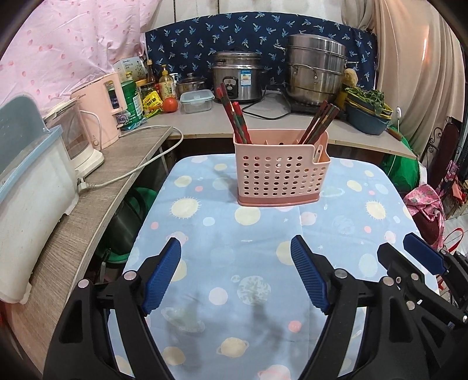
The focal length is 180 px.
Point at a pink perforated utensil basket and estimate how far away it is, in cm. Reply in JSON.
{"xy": [277, 170], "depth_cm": 32.3}
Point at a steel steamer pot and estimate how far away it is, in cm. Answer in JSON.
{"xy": [316, 60], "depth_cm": 52.1}
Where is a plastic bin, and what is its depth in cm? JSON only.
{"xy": [199, 100], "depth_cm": 68.4}
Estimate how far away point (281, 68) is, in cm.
88.4
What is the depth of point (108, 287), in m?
0.062
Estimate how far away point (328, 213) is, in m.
0.347
